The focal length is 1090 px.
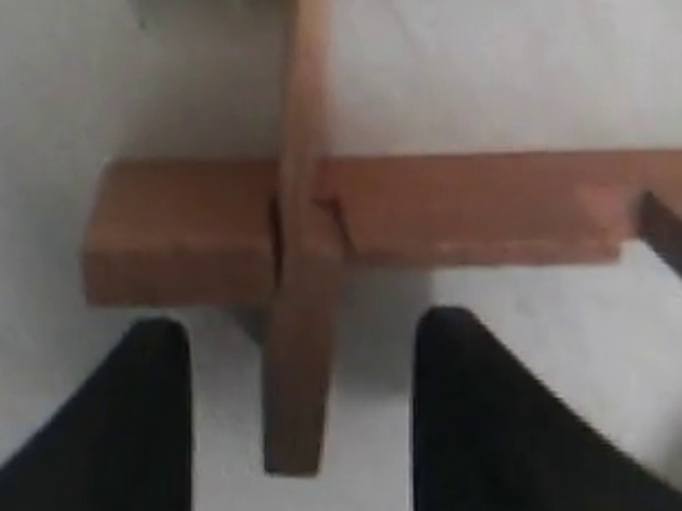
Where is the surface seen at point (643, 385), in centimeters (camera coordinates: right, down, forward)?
(3.6, 1.5, 13.8)

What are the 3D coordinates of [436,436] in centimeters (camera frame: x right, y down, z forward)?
(0.9, 1.7, 10.8)

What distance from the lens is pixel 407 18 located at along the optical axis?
0.12 meters

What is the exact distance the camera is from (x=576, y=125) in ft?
0.41

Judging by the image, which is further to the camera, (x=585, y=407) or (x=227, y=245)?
(x=585, y=407)

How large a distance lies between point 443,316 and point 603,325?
2.6 cm

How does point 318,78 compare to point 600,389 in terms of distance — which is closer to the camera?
point 318,78

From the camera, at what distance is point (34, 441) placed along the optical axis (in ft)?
0.29

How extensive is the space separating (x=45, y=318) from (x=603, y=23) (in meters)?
0.07

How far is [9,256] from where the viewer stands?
4.86 inches

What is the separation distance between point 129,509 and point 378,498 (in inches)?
2.52

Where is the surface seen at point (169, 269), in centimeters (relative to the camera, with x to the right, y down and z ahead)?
(-1.6, 0.1, 10.0)

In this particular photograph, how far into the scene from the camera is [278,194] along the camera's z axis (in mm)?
110

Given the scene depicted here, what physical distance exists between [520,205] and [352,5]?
0.092ft

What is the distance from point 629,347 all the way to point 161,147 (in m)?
0.06

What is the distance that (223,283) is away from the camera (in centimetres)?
10.1

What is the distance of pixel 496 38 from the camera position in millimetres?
120

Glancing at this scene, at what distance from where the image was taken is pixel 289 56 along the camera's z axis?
4.03 inches

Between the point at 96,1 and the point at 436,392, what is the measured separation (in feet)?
0.18

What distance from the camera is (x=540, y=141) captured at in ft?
0.41

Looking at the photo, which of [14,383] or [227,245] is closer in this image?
[227,245]
